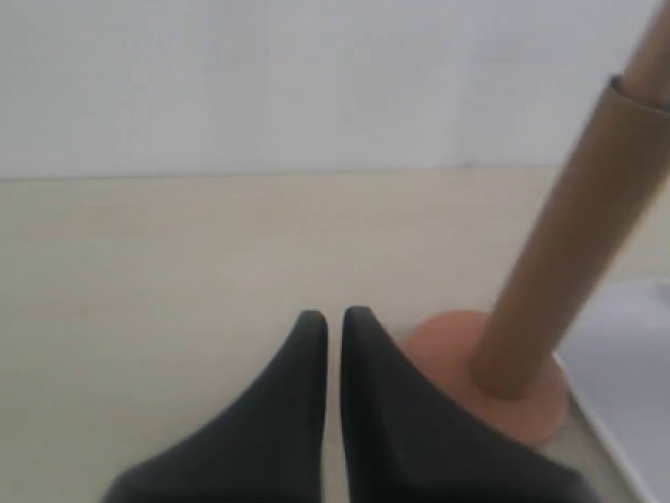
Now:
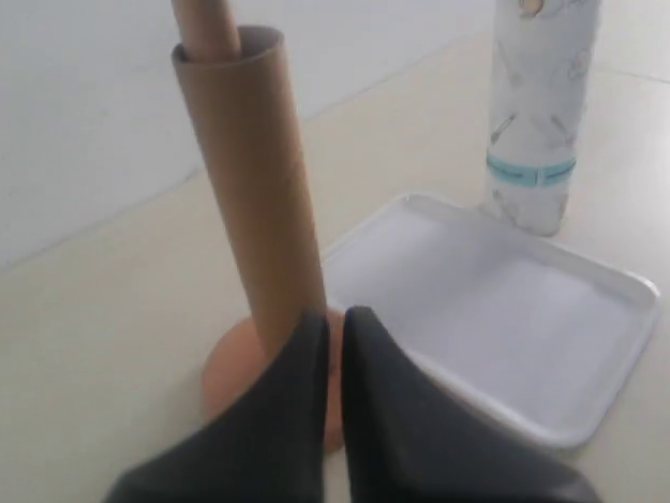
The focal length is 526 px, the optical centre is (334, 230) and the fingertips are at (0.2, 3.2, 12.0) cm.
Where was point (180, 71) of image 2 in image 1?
[606, 96]
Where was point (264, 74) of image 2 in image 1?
out of view
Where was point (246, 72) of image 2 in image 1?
[662, 122]
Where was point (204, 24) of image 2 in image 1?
[651, 68]
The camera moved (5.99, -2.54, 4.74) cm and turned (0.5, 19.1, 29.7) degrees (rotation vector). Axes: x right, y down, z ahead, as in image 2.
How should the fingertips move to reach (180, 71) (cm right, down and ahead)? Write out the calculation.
In image 1: (606, 96)
Lens distortion: small
Corrected for the turn = (606, 96) rotated by (-0.5, -19.1, -29.7) degrees = (328, 46)
Disparity in x = 328 - 180 = 148 px
Pixels from centre = 328 - 334 = -6 px
Depth = (focal length × move right - pixels from centre × move ahead) / disparity = (526 × 5.99 - (-6) × 4.74) / 148 = (3150.74 - (-28.44)) / 148 = 3179.18 / 148 = 21.5 cm
Right of the camera = (x - centre x) × depth / focal length = (180 - 334) × 21.5 / 526 = -6.3 cm
Down from the camera = (y - centre y) × depth / focal length = (71 - 230) × 21.5 / 526 = -6.5 cm
From the fingertips = (right, down, depth) - fingertips = (-6.3, -6.5, 21.5) - (0.2, 3.2, 12.0) = (-6.5, -9.7, 9.5) cm
Would closing now pinch that exact spot? no
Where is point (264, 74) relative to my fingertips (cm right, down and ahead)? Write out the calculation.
In image 1: out of view, so can't triangulate
Estimated depth ≈ 22.5 cm
Right of the camera = (x - centre x) × depth / focal length = (264 - 334) × 22.5 / 526 = -3.0 cm
Down from the camera = (y - centre y) × depth / focal length = (74 - 230) × 22.5 / 526 = -6.7 cm
From the fingertips = (right, down, depth) - fingertips = (-3.0, -6.7, 22.5) - (0.2, 3.2, 12.0) = (-3.2, -9.9, 10.5) cm
Would closing now pinch that exact spot? no
